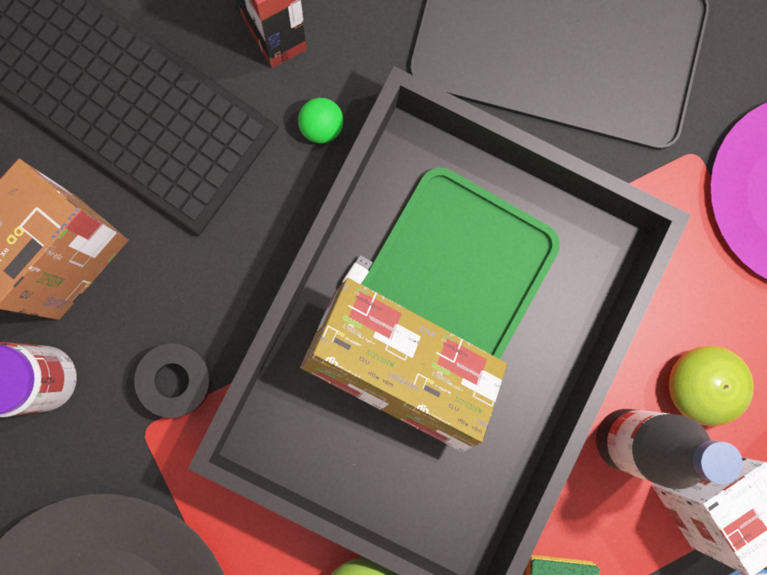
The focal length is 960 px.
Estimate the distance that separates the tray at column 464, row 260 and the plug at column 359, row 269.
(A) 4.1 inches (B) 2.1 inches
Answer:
(A)
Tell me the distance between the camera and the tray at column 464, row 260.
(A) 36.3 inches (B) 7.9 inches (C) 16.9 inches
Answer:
(A)
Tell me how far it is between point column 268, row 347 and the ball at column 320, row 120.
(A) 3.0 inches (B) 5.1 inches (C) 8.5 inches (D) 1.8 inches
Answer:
(C)
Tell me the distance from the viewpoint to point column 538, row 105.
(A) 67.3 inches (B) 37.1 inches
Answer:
(B)
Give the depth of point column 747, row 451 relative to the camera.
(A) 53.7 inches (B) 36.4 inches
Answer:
(B)
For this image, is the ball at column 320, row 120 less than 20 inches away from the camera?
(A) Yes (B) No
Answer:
(B)
